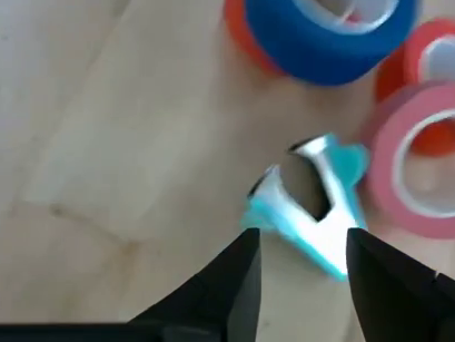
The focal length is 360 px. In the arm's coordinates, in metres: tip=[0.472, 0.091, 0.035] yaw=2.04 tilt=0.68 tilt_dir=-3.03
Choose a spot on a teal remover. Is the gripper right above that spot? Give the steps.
Teal remover: pixel (333, 227)
Where the gripper would land: (277, 259)
Offset right in the image ≈ 0.017 m
Offset up in the image ≈ 0.011 m
Image right, in the arm's axes = (cos(yaw), sin(yaw)) = (cos(2.04), sin(2.04)) = (-0.452, 0.892)
Image up, in the arm's axes = (-sin(yaw), cos(yaw)) = (-0.892, -0.452)
Move = offset right * image right + offset up * image up = 0.017 * (-0.452, 0.892) + 0.011 * (-0.892, -0.452) = (-0.017, 0.010) m
Goal = tip + move = (0.472, 0.091) + (-0.017, 0.010) = (0.455, 0.101) m
Distance to move = sqrt((-0.017)^2 + 0.010^2) = 0.01972 m
Lined up (within 0.02 m)? 0.01972 < 0.02, so yes
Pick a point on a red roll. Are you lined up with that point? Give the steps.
Red roll: pixel (446, 59)
Where the gripper would land: (277, 259)
Offset right in the image ≈ 0.075 m
Offset up in the image ≈ 0.091 m
Image right, in the arm's axes = (cos(yaw), sin(yaw)) = (cos(2.04), sin(2.04)) = (-0.452, 0.892)
Image up, in the arm's axes = (-sin(yaw), cos(yaw)) = (-0.892, -0.452)
Move = offset right * image right + offset up * image up = 0.075 * (-0.452, 0.892) + 0.091 * (-0.892, -0.452) = (-0.115, 0.026) m
Goal = tip + move = (0.472, 0.091) + (-0.115, 0.026) = (0.357, 0.117) m
Distance to move = sqrt((-0.115)^2 + 0.026^2) = 0.118 m
Lined up (within 0.02 m)? 0.118 >= 0.02, so no
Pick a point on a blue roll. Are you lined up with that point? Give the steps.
Blue roll: pixel (324, 27)
Where the gripper would land: (277, 259)
Offset right in the image ≈ 0.002 m
Offset up in the image ≈ 0.072 m
Image right, in the arm's axes = (cos(yaw), sin(yaw)) = (cos(2.04), sin(2.04)) = (-0.452, 0.892)
Image up, in the arm's axes = (-sin(yaw), cos(yaw)) = (-0.892, -0.452)
Move = offset right * image right + offset up * image up = 0.002 * (-0.452, 0.892) + 0.072 * (-0.892, -0.452) = (-0.065, -0.031) m
Goal = tip + move = (0.472, 0.091) + (-0.065, -0.031) = (0.407, 0.060) m
Distance to move = sqrt((-0.065)^2 + (-0.031)^2) = 0.072 m
Lined up (within 0.02 m)? 0.072 >= 0.02, so no
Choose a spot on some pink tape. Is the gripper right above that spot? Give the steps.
Pink tape: pixel (445, 155)
Where the gripper would land: (277, 259)
Offset right in the image ≈ 0.086 m
Offset up in the image ≈ 0.053 m
Image right, in the arm's axes = (cos(yaw), sin(yaw)) = (cos(2.04), sin(2.04)) = (-0.452, 0.892)
Image up, in the arm's axes = (-sin(yaw), cos(yaw)) = (-0.892, -0.452)
Move = offset right * image right + offset up * image up = 0.086 * (-0.452, 0.892) + 0.053 * (-0.892, -0.452) = (-0.086, 0.053) m
Goal = tip + move = (0.472, 0.091) + (-0.086, 0.053) = (0.386, 0.144) m
Distance to move = sqrt((-0.086)^2 + 0.053^2) = 0.101 m
Lined up (within 0.02 m)? 0.101 >= 0.02, so no
